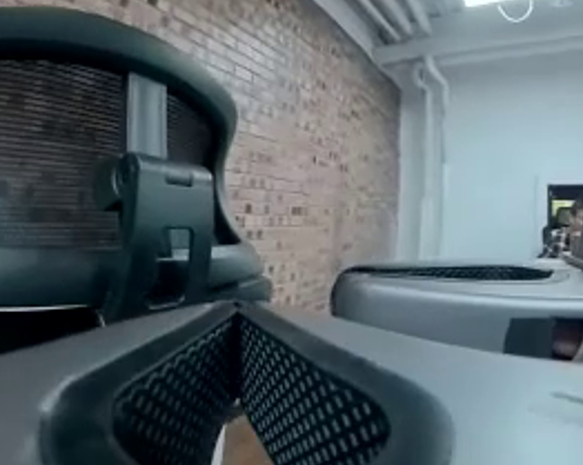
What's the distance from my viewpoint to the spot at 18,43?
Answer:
That's 0.14 meters.
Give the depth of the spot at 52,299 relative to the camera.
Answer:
0.16 meters from the camera.
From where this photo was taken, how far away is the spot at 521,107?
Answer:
About 2.66 meters from the camera.
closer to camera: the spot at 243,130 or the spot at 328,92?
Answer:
Going with the spot at 243,130.
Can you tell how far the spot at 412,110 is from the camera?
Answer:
3.29 meters or so.
